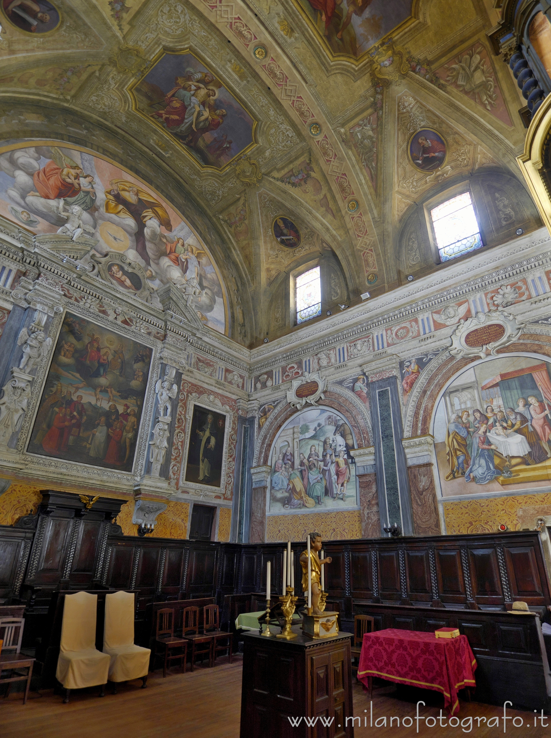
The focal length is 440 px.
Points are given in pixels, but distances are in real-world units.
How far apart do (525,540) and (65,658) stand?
7.88 m

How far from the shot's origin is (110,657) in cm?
692

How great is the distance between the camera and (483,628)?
6.58 m

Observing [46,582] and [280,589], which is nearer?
[46,582]

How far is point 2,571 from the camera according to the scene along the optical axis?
7.95m

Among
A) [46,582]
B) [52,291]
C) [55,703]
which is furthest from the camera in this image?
[52,291]

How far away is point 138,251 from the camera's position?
1305cm

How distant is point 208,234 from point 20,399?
8849mm

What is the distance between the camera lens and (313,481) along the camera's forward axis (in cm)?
1184

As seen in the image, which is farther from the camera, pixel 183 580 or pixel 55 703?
pixel 183 580

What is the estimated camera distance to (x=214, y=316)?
14.8m

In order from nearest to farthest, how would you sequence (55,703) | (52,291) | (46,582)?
(55,703) < (46,582) < (52,291)

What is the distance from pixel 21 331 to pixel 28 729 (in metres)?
7.17

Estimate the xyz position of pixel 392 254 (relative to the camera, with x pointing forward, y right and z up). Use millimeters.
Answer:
(12828, 3402, 3332)

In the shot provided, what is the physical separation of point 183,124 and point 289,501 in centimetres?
1148

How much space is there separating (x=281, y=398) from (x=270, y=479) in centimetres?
248

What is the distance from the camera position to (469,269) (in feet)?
35.4

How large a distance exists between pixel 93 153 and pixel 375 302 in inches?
361

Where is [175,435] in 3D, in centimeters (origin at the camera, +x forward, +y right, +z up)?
(1212, -274, -184)

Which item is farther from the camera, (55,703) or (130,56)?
(130,56)

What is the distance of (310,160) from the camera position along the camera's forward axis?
524 inches

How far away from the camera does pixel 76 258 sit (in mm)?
11039

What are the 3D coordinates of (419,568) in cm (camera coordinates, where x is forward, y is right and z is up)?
(905, 296, -411)
